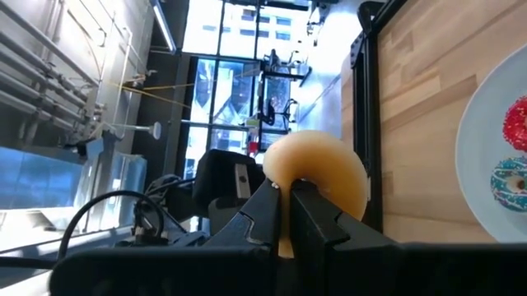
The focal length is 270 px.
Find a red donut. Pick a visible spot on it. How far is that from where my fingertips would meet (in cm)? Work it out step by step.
Where the fingertips would meet: pixel (287, 192), depth ≈ 10.9 cm
Red donut: pixel (516, 123), depth ≈ 22.6 cm
Ahead = object depth − fingertip depth = 22.6 − 10.9 = 11.7 cm
Right of the fingertips ≈ 20.8 cm
Down from the fingertips ≈ -3.8 cm
Total distance = √(ahead² + right² + down²) = √(11.7² + 20.8² + (-3.8)²) = 24.2 cm
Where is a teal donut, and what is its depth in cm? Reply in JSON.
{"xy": [510, 185], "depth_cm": 22.8}
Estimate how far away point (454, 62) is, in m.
0.32
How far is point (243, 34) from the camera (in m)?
4.46
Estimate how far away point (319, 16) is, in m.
3.65
